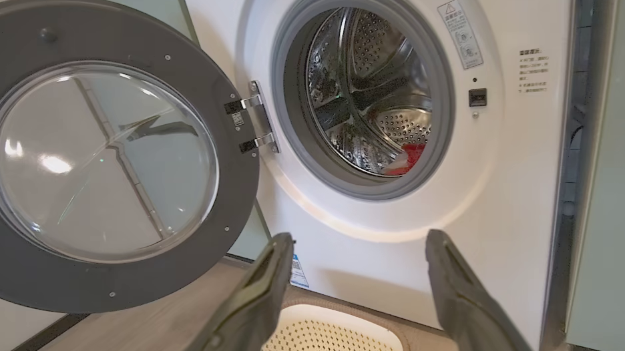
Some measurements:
Operator: Estimate the distance between the camera and the spot at pixel (620, 33).
Robot: Maybe 28.0 cm.
Operator: How much distance separates the camera from the spot at pixel (66, 141)?
Robot: I'd say 47.8 cm.
Operator: Looking at this photo, what's the depth of the spot at pixel (175, 238)?
Robot: It's 58.5 cm away.
Operator: camera to the spot at pixel (286, 142) distance pls
Robot: Estimated at 65.7 cm.
